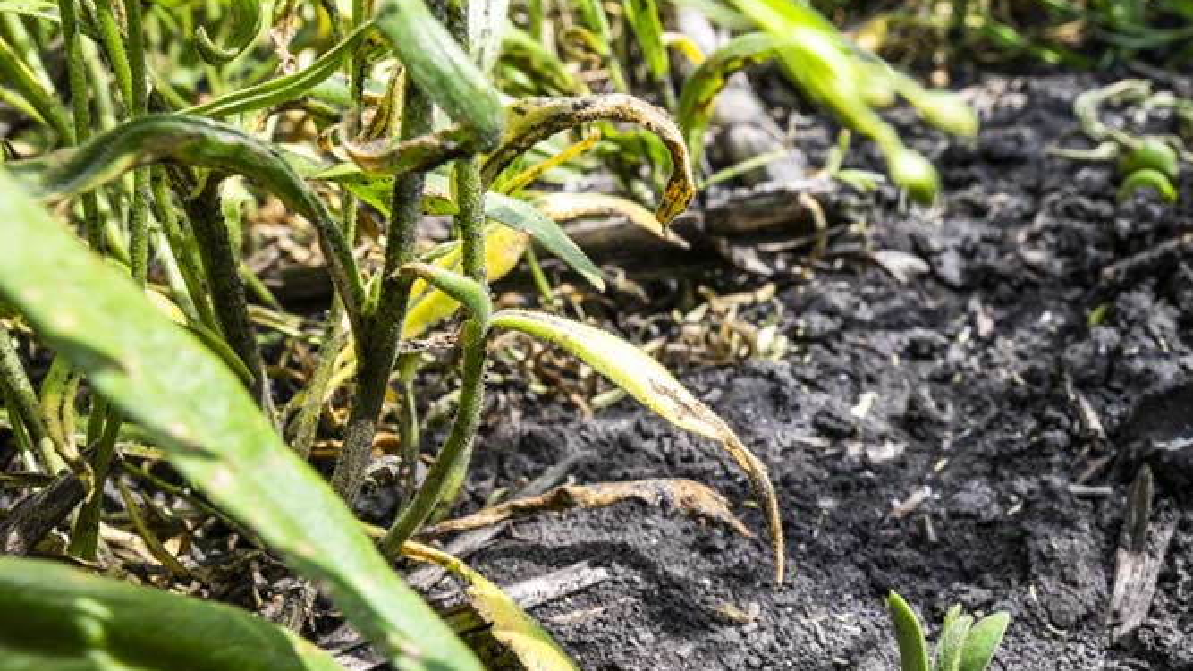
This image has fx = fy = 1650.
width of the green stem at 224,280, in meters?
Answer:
0.007 m
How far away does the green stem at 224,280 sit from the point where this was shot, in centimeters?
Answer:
36.8 cm
